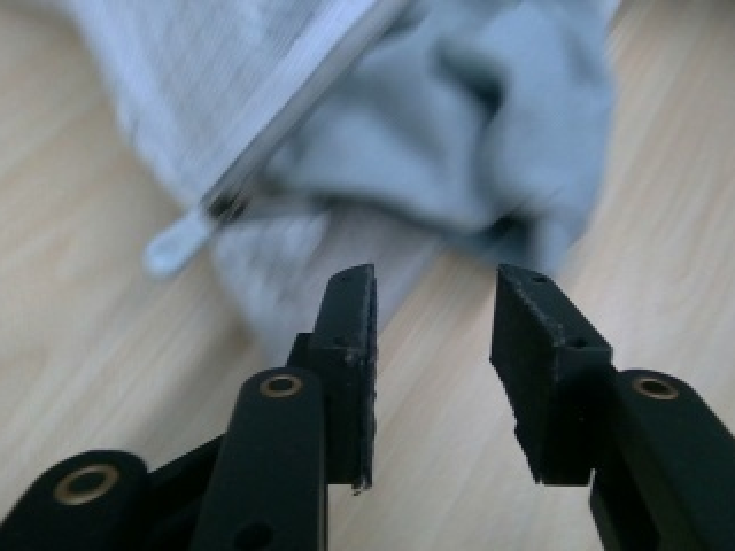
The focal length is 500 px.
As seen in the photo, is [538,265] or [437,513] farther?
[538,265]

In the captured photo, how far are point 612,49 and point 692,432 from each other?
230 mm

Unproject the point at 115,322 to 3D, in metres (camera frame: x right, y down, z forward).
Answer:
(-0.081, 0.015, 0.164)

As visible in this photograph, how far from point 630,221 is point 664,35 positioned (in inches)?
4.56

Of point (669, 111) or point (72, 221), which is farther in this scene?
point (669, 111)

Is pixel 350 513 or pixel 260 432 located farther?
pixel 350 513

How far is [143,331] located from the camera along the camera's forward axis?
0.538 feet

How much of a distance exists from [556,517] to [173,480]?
5.34 inches

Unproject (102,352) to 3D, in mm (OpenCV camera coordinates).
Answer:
(-83, 24, 160)

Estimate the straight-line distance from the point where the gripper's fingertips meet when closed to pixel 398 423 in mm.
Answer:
64

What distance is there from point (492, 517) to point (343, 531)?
0.05 m

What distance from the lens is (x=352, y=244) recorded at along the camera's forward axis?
174 millimetres

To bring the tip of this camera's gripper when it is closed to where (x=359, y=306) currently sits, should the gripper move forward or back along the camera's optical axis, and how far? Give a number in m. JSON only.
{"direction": "back", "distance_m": 0.025}

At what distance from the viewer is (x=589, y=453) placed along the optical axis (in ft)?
0.24

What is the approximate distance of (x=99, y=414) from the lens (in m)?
0.15

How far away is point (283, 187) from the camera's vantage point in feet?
0.54

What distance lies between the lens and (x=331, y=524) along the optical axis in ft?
0.49

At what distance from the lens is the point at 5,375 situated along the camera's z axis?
0.509 feet

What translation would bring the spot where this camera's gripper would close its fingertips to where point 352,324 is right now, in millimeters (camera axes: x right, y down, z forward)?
(-18, 0, -32)

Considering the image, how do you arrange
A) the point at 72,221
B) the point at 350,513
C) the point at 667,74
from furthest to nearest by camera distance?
the point at 667,74, the point at 72,221, the point at 350,513

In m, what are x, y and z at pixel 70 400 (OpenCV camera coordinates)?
(-0.090, 0.038, 0.155)

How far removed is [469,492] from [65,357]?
13.4 cm

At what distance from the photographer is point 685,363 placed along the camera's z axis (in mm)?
180

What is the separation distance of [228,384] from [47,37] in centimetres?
15.8

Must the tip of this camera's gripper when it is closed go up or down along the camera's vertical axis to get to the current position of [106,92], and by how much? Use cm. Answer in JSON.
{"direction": "up", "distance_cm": 7.8}

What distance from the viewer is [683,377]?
178mm

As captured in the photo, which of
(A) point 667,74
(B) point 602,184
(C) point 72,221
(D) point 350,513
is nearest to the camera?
(D) point 350,513
